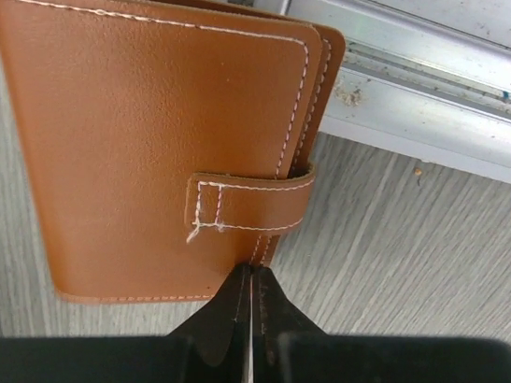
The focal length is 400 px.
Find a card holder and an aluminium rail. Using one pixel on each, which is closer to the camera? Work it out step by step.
Card holder: at (149, 138), depth ~ 10.6 cm
Aluminium rail: at (476, 120), depth ~ 14.4 cm
Comparison: 10.6 < 14.4
Answer: card holder
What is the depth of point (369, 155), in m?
0.133
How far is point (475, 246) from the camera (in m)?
0.154
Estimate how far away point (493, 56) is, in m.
0.132
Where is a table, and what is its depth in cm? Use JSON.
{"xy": [439, 260], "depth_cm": 15.8}
